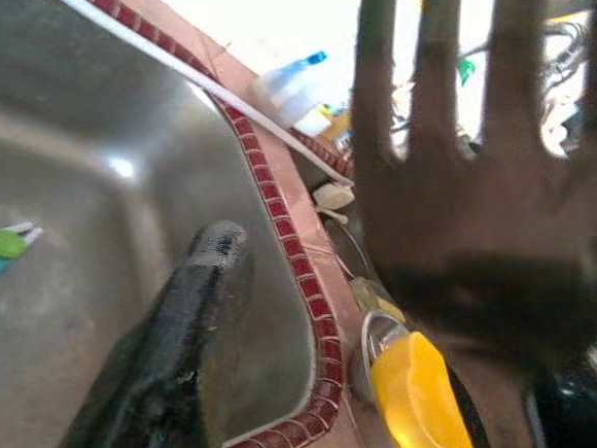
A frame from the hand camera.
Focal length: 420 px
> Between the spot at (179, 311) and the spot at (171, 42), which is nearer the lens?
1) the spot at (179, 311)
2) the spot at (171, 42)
1
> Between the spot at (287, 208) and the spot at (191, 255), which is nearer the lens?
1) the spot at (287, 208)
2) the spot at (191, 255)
2
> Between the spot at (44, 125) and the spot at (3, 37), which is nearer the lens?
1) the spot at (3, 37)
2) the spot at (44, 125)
1
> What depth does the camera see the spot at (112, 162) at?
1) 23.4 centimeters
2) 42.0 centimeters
2
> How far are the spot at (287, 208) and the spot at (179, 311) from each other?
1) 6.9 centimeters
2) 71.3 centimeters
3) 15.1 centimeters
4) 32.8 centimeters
4
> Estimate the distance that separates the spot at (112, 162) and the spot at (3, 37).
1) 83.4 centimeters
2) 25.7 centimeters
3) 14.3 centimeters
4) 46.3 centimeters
3
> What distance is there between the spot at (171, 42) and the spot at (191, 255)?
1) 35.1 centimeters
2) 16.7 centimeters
1
